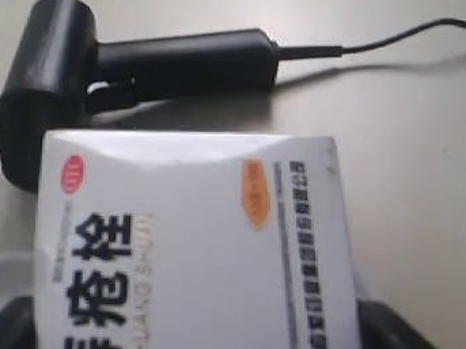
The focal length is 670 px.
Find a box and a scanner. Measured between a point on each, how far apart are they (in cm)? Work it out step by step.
Box: pixel (193, 323), depth ≈ 10.0 cm
Scanner: pixel (132, 64), depth ≈ 36.7 cm
Gap in the image plane ≈ 8.8 cm
Depth gap = 36.7 - 10.0 = 26.7 cm
Straight-line distance = √(gap in the image plane² + depth gap²) = √(8.8² + 26.7²) = 28.1 cm
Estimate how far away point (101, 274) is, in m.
0.103
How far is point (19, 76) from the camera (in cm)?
31.7
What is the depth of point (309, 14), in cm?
45.7
